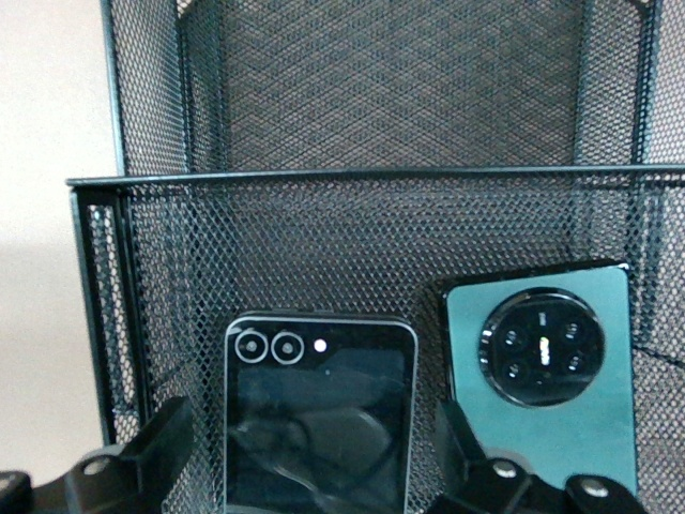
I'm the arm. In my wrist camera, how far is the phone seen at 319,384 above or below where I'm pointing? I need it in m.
up by 0.012 m
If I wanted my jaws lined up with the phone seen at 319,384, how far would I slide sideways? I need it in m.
right by 0.001 m
